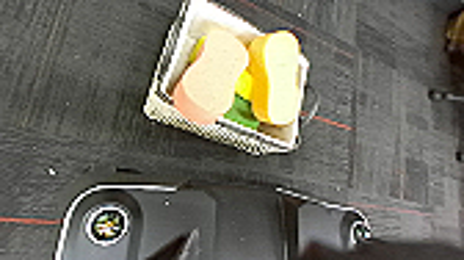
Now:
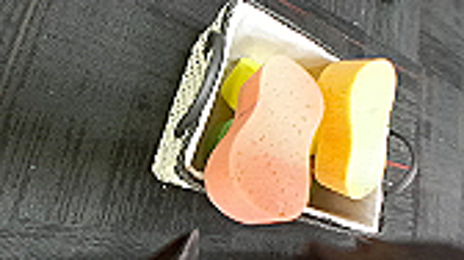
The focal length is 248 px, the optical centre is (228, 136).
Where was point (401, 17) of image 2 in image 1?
[339, 11]
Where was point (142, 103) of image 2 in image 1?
[135, 67]
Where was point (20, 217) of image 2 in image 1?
[61, 133]
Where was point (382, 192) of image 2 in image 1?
[297, 123]
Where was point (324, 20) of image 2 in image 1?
[273, 12]
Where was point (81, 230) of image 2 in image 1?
[99, 146]
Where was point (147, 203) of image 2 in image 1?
[141, 133]
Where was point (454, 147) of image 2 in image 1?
[388, 114]
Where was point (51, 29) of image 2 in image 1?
[75, 17]
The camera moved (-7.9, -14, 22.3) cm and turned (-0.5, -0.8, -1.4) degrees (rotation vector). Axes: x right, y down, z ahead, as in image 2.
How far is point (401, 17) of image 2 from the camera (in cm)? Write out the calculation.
Match in image 1: (339, 11)
Lens distortion: small
Corrected for the turn = (339, 11) rotated by (0.5, 0.8, 1.4) degrees = (347, 10)
Parallax in x = 347 - 401 = -54 px
Pixels from centre = 347 - 228 = 119 px
Depth = (focal length · move right - pixels from centre · move ahead) / parallax = (248 · (-7.9) - 119 · 22.3) / (-54) = (-1959.2 - 2653.7) / (-54) = -4612.9 / (-54) = 85.4 cm
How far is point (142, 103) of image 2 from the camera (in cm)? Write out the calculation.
Match in image 1: (135, 67)
Lens distortion: small
Corrected for the turn = (135, 67) rotated by (0.5, 0.8, 1.4) degrees = (140, 63)
Parallax in y = 63 - 103 = -40 px
Pixels from centre = 63 - 136 = -73 px
Depth = (focal length · move down - pixels from centre · move ahead) / parallax = (248 · (-14) - (-73) · 22.3) / (-40) = (-3472 - (-1627.9)) / (-40) = -1844.1 / (-40) = 46.1 cm
